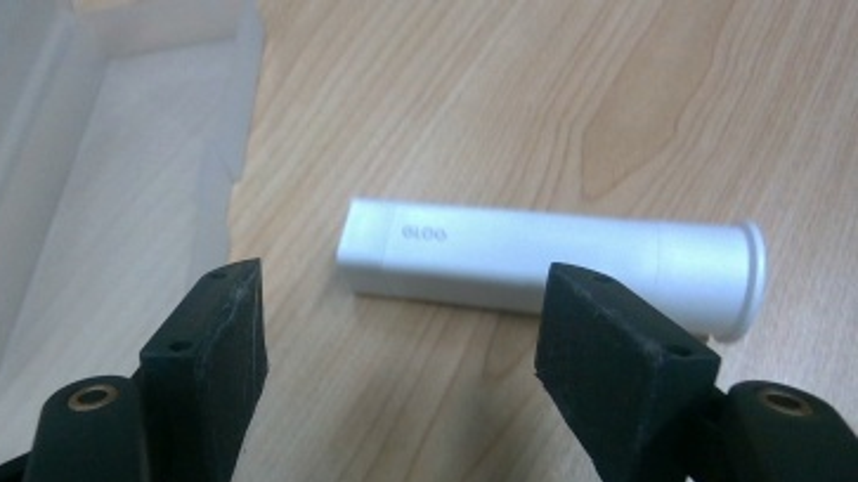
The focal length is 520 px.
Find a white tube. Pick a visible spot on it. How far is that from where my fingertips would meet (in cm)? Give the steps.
Where the fingertips would meet: pixel (400, 318), depth ~ 11.4 cm
White tube: pixel (436, 253), depth ~ 12.0 cm
Forward = object depth - fingertip depth = 12.0 - 11.4 = 0.6 cm
Right of the fingertips ~ 0.9 cm
Down from the fingertips ~ -1.5 cm
Distance = sqrt(forward**2 + right**2 + down**2) = sqrt(0.6**2 + 0.9**2 + (-1.5)**2) = 1.8 cm
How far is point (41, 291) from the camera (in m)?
0.163
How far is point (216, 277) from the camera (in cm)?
9.5
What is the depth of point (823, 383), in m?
0.111
